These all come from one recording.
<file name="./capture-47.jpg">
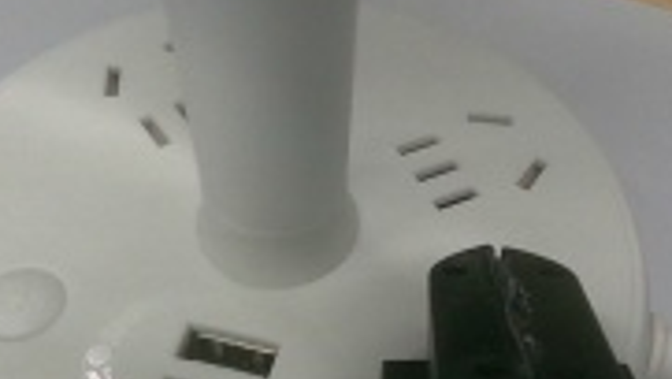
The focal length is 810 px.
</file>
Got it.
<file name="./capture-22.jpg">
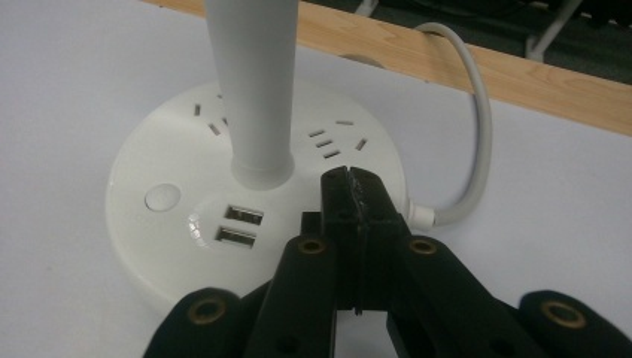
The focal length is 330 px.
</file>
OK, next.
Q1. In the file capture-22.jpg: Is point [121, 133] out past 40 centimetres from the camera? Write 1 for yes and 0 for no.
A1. 0

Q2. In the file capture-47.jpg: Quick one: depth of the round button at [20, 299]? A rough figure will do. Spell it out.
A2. twelve centimetres

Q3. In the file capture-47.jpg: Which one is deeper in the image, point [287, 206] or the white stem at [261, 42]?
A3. point [287, 206]

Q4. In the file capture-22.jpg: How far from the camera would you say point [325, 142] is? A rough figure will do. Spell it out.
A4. fourteen centimetres

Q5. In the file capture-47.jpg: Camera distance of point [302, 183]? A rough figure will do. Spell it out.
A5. eleven centimetres

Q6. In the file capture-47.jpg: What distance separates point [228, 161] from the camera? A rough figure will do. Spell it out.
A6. eleven centimetres

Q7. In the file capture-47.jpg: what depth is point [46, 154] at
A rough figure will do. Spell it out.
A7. fourteen centimetres

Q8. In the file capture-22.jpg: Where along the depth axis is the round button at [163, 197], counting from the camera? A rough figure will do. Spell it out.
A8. twelve centimetres

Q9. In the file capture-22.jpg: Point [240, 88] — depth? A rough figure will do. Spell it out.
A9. nine centimetres

